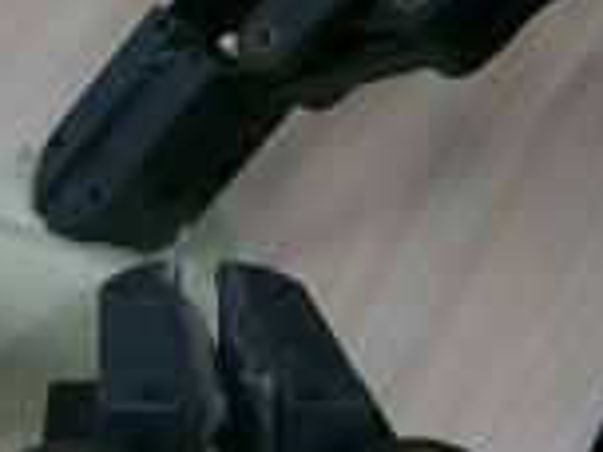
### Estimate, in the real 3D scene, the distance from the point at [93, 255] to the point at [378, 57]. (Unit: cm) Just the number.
5.2

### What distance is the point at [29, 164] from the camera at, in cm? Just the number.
15.1

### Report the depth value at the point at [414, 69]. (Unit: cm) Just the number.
13.2

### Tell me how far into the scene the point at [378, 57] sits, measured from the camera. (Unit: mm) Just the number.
130

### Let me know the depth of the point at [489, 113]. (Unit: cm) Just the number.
21.9

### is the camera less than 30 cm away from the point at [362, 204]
Yes.

